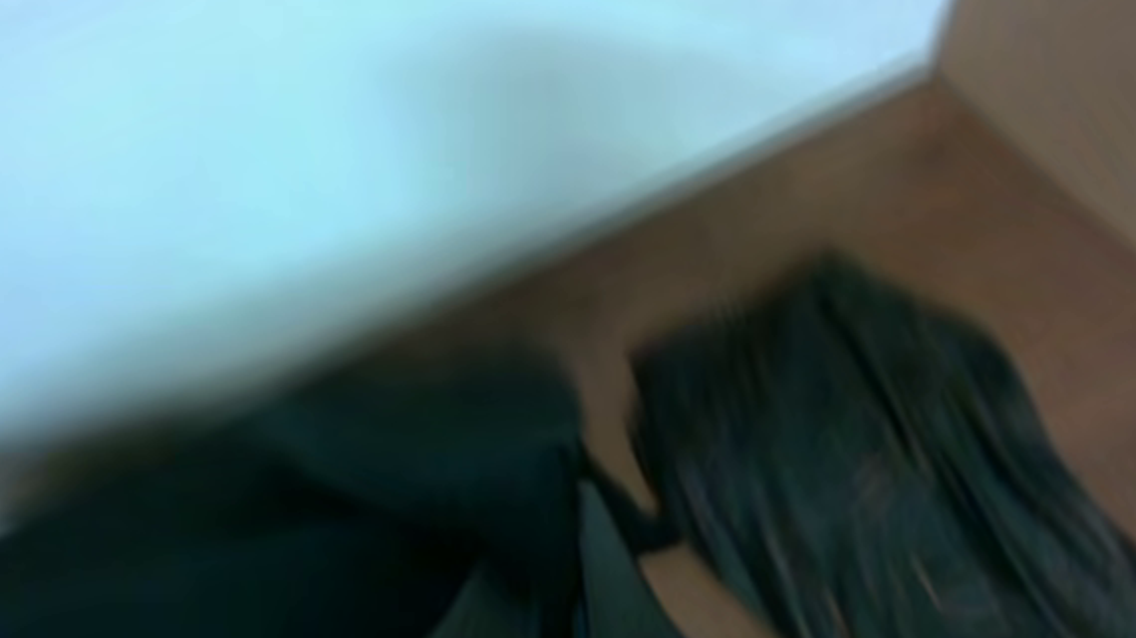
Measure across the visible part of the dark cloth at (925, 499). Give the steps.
Real size: about 22.6 cm
Opposite edges: (767, 621), (1035, 416)
Size in pixels = sqrt((1035 - 767)^2 + (621 - 416)^2) = 337 px
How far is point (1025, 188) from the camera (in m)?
0.522
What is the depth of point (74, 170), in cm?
35.8
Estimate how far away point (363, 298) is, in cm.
54.1
